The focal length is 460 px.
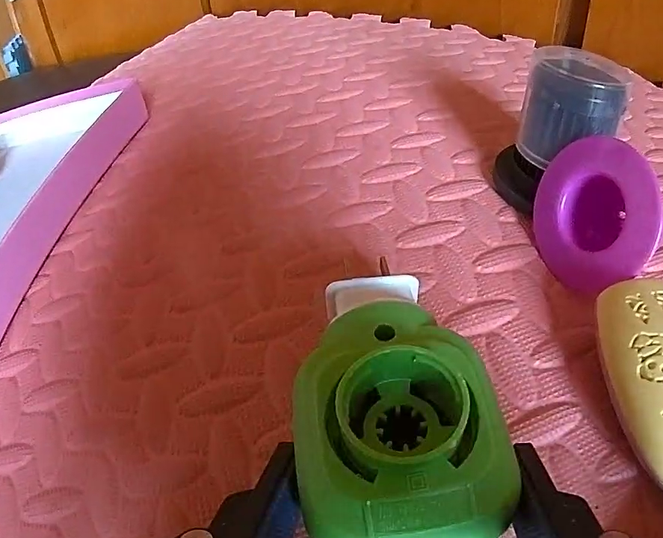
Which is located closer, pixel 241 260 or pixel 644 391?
pixel 644 391

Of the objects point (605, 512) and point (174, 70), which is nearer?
point (605, 512)

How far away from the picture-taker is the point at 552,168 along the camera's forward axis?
0.16 m

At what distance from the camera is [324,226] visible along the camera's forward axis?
0.19m

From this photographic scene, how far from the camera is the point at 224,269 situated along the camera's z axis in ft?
0.58

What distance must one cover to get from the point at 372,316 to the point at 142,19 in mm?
586

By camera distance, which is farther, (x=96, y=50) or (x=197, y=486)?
(x=96, y=50)

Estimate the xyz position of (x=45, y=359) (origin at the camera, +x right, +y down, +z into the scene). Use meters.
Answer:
(-0.118, 0.032, 0.158)

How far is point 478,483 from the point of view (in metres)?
0.08

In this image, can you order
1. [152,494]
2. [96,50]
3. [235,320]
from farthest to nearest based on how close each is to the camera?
[96,50] → [235,320] → [152,494]

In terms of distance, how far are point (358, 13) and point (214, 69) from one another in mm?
158

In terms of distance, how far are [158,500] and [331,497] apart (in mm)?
67

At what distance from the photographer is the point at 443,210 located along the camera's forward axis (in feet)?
0.61

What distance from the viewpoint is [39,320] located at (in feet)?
0.57

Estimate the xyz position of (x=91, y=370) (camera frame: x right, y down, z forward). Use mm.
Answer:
(-91, 34, 153)

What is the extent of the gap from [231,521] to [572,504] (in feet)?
0.23

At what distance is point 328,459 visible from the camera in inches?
3.47

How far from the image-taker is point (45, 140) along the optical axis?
0.923 feet

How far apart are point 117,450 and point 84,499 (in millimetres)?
21

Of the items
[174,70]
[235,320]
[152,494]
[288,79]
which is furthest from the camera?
[174,70]

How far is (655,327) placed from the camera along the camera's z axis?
10.8cm

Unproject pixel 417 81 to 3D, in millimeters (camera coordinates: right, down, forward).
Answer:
(50, -120, 272)

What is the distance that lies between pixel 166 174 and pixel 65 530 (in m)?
0.17
